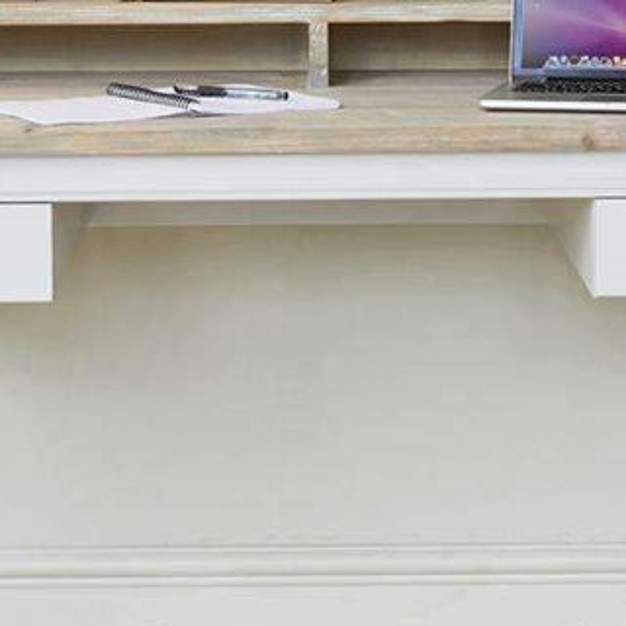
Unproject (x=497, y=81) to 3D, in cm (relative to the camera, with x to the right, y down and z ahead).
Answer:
(22, -28, 267)

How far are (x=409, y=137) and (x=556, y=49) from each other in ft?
1.02

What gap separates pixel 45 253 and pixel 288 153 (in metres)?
0.26

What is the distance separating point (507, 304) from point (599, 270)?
56 cm

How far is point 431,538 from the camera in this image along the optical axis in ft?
9.28

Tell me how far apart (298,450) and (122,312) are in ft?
0.92

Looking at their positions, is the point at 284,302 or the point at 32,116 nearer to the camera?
the point at 32,116

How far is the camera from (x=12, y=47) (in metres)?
2.70

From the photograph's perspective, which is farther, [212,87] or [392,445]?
[392,445]

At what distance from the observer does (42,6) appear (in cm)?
252

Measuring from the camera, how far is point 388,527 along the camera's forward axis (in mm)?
2823

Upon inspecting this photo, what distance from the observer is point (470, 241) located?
9.11ft

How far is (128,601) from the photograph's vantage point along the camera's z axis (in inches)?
111

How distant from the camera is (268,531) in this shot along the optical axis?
2819 millimetres

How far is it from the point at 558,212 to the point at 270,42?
417 mm

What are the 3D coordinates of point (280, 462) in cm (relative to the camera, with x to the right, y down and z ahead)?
(-4, 19, 281)

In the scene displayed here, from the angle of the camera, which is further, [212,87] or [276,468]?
[276,468]

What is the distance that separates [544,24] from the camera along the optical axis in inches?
96.2

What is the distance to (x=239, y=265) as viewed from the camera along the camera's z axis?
2773 mm

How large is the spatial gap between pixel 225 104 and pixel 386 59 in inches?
17.7

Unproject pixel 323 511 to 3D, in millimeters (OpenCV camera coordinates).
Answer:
(14, 250, 2819)
